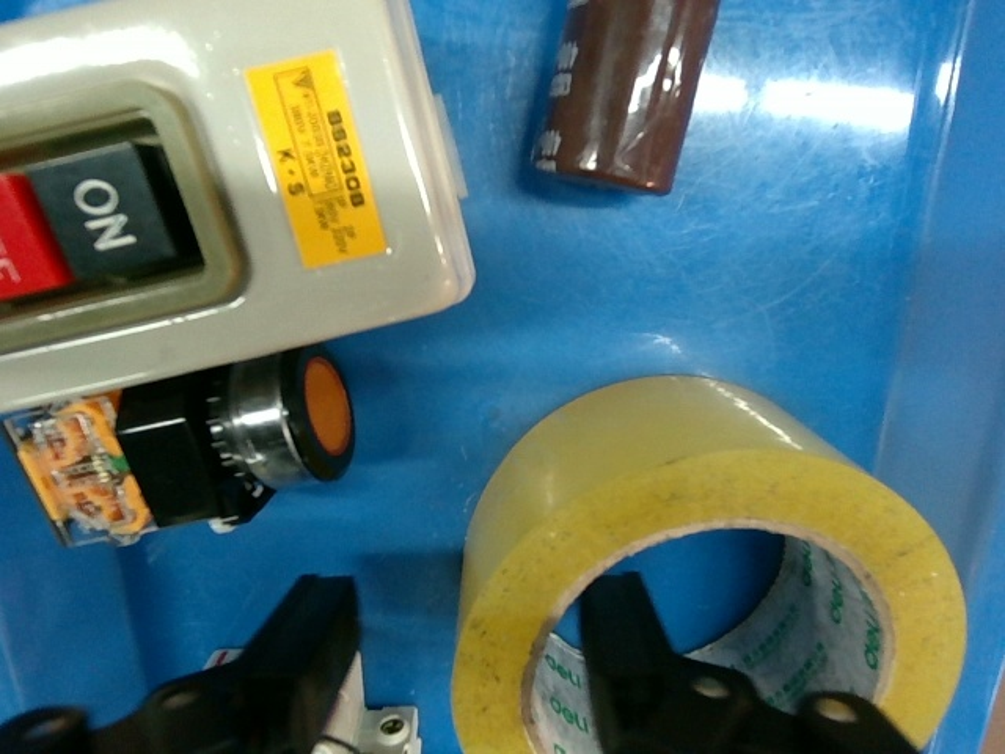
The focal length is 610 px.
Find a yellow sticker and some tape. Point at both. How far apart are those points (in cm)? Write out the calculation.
Yellow sticker: pixel (322, 162), depth ≈ 9.5 cm
Tape: pixel (705, 550), depth ≈ 17.7 cm
Difference across the image ≈ 12.0 cm
Depth difference = 17.7 - 9.5 = 8.2 cm
Distance = √(difference across the image² + depth difference²) = √(12.0² + 8.2²) = 14.5 cm
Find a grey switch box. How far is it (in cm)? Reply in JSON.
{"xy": [204, 203], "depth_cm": 9.4}
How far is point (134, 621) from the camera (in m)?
0.176
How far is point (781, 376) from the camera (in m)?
0.160
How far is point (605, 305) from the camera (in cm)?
15.4
